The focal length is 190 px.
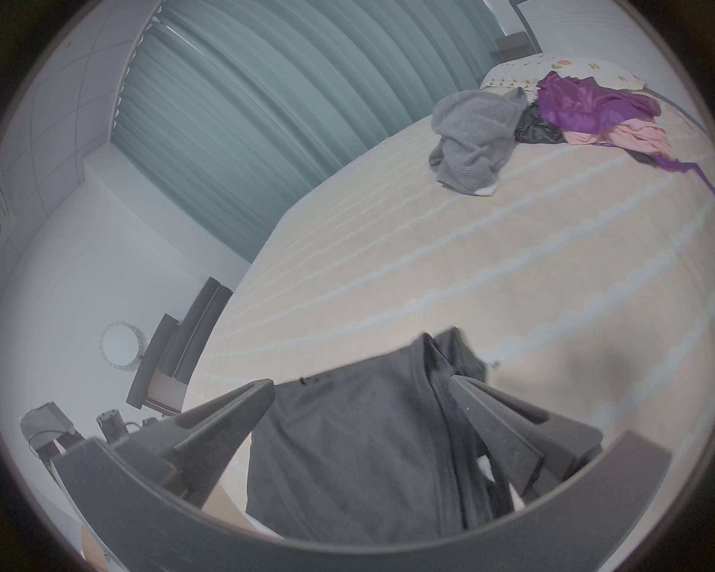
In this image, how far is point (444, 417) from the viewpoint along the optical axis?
0.119m

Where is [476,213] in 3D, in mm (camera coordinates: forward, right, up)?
(225, 161, 98)

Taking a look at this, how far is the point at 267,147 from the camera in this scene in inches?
49.65

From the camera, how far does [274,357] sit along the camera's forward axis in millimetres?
328

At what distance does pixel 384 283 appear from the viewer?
0.263m

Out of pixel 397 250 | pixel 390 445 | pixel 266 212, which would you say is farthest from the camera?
pixel 266 212

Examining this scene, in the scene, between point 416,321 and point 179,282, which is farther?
point 179,282

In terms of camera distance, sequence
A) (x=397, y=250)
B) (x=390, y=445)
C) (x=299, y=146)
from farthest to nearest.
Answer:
(x=299, y=146)
(x=397, y=250)
(x=390, y=445)

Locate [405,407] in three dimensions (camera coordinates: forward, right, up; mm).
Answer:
(140, 40, -99)

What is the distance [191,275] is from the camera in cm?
195.3

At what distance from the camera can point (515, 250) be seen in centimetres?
16.5

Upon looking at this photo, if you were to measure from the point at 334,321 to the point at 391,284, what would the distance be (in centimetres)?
10.1

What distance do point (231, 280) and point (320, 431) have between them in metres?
2.503

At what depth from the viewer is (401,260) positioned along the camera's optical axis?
267 mm

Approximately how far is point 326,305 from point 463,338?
0.723 feet

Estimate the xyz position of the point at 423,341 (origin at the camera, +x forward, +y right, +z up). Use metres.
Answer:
(0.162, 0.059, -0.049)

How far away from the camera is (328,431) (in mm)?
167

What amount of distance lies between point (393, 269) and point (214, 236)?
8.725 feet

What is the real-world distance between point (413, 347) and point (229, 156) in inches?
80.40

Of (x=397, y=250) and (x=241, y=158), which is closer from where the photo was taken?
(x=397, y=250)

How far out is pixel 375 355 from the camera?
206mm

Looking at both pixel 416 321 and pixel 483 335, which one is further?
pixel 416 321

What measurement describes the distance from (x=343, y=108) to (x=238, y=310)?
4.590 feet
